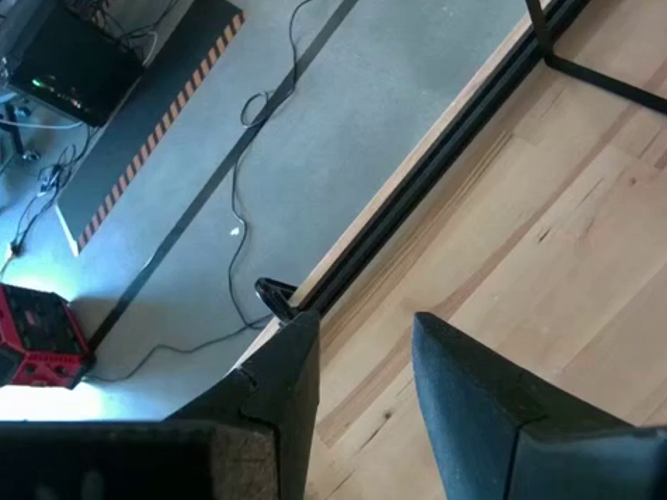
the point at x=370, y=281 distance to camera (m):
0.44
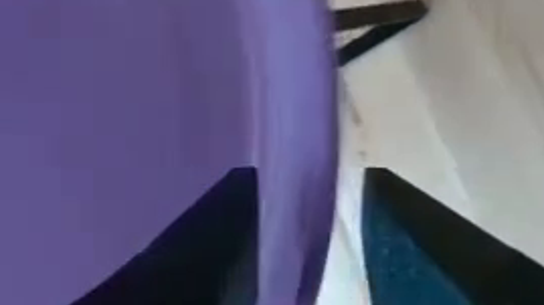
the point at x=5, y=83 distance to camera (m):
0.15
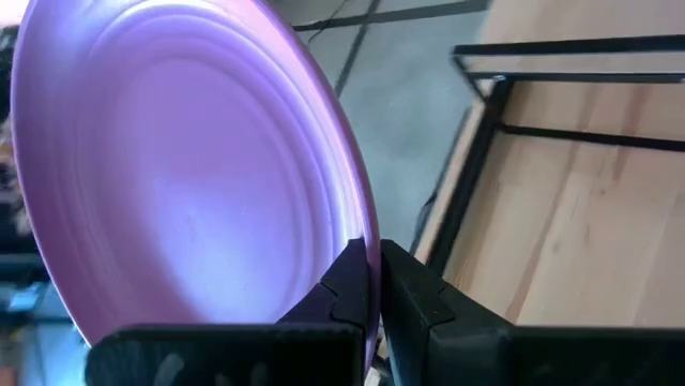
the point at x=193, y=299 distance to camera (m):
0.17
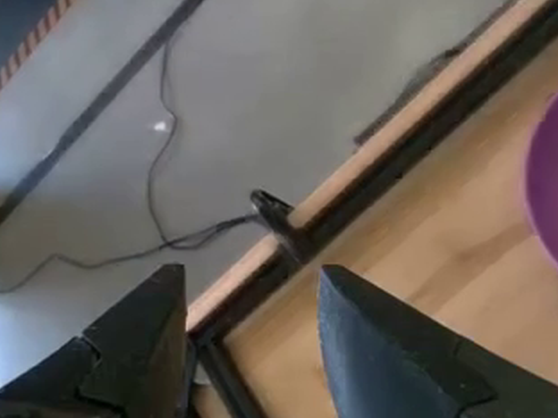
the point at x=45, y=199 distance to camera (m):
1.99
